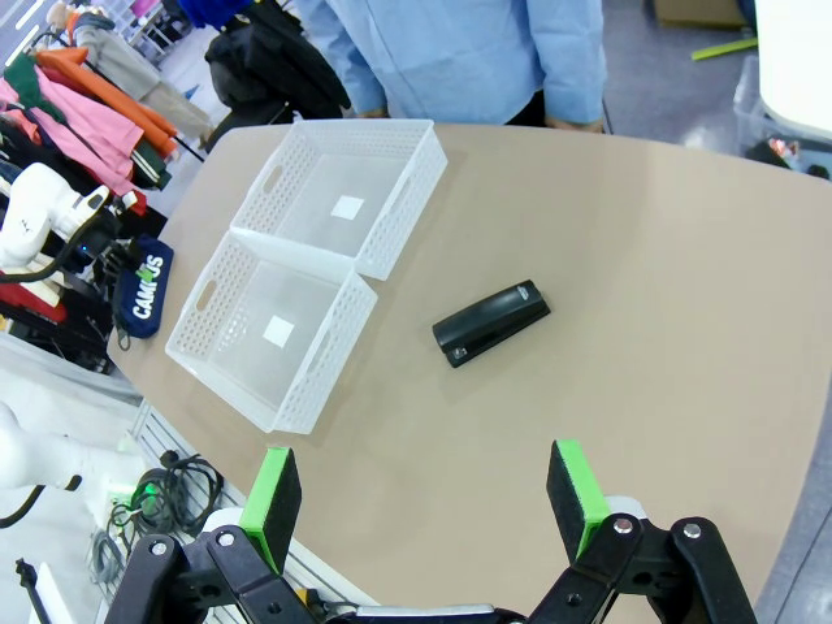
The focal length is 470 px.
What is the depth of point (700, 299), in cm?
40.1
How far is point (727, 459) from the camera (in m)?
0.338
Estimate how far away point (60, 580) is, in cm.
81.8
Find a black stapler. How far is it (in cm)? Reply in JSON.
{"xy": [481, 325], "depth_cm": 45.7}
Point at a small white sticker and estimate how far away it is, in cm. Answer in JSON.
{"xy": [347, 207], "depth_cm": 68.1}
